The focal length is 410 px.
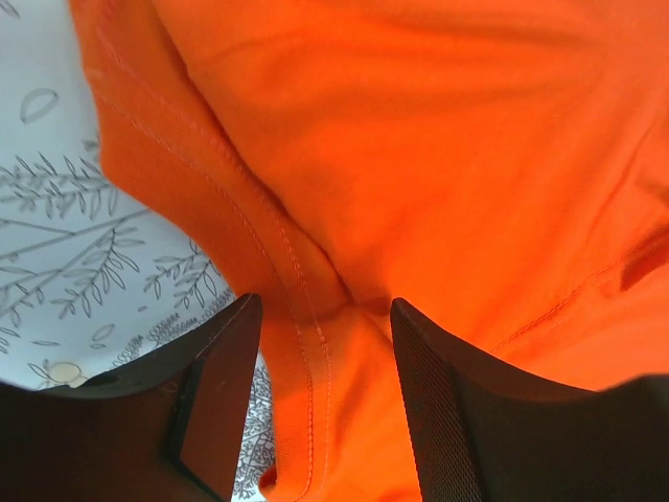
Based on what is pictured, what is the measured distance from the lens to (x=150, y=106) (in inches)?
4.34

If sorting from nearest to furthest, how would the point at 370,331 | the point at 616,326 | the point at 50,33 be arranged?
the point at 50,33 < the point at 370,331 < the point at 616,326

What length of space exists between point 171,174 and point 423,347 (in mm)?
86

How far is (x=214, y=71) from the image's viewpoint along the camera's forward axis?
10.7 cm

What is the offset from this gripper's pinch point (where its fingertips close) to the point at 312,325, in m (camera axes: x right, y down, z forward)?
(-0.004, 0.010, 0.012)

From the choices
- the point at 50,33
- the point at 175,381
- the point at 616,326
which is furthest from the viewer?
the point at 616,326

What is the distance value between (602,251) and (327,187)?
0.146 metres

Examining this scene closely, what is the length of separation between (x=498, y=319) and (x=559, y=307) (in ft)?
0.123

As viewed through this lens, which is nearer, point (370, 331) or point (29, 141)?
point (29, 141)

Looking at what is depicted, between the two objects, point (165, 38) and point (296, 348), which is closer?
point (165, 38)

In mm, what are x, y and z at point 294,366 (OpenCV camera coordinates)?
(-13, 46, 171)

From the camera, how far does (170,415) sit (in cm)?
6.7

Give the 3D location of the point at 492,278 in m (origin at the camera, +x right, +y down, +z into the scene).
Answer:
(0.071, 0.010, 0.174)

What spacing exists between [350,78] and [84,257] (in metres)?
0.099

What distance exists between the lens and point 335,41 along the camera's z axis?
0.112 metres

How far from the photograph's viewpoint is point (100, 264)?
0.132 m

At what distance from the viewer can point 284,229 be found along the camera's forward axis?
139 mm

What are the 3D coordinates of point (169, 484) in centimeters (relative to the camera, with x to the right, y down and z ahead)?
(-2.8, 4.0, 7.1)

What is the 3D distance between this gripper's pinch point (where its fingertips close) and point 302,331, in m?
0.019

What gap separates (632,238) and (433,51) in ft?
0.483

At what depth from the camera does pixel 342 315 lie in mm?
164

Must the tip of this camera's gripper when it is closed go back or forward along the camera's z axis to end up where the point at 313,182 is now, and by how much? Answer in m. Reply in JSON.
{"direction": "back", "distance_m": 0.021}

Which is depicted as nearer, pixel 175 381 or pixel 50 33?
pixel 175 381

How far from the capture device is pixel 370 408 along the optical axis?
0.195m

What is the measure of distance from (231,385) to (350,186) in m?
0.070

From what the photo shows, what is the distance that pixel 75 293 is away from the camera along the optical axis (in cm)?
13.4

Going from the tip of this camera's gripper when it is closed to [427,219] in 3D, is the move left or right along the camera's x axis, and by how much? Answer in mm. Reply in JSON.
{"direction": "right", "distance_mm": 38}
